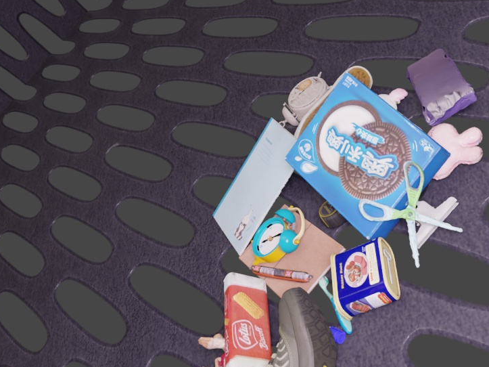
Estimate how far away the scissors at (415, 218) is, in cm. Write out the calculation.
Edges: (362, 198), (418, 267)
Actual span parallel to the image plane: about 14.3 cm
Span in pixels = sqrt((418 - 362)^2 + (267 - 198)^2) = 89 px
Focal length: about 620 px
Depth = focal length * actual span / span in pixels = 620 * 14.3 / 89 = 99.6 cm
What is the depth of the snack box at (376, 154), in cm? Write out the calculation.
Edges: (320, 105), (424, 187)
Actual span parallel to the image plane: about 22.9 cm
Span in pixels = sqrt((424 - 320)^2 + (187 - 105)^2) = 132 px
Depth = focal length * actual span / span in pixels = 620 * 22.9 / 132 = 107.6 cm
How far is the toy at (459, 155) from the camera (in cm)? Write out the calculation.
Edges: (441, 123), (441, 179)
Actual span parallel to the image plane: about 9.7 cm
Span in pixels = 179 - 123 = 56 px
Depth = focal length * actual span / span in pixels = 620 * 9.7 / 56 = 107.4 cm
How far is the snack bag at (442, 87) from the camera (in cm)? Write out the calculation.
Edges: (423, 57), (455, 113)
Actual span parallel to the image plane: about 11.9 cm
Span in pixels = sqrt((455 - 423)^2 + (113 - 57)^2) = 64 px
Depth = focal length * actual span / span in pixels = 620 * 11.9 / 64 = 115.3 cm
